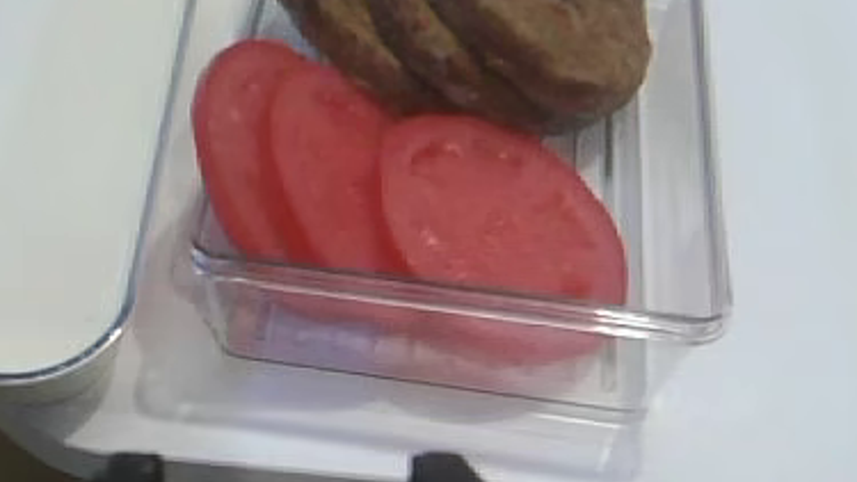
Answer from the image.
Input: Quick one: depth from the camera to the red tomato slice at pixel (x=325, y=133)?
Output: 30.8 centimetres
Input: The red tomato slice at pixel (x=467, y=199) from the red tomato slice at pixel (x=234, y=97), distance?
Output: 7.3 centimetres
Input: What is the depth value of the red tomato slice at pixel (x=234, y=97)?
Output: 29.8 centimetres
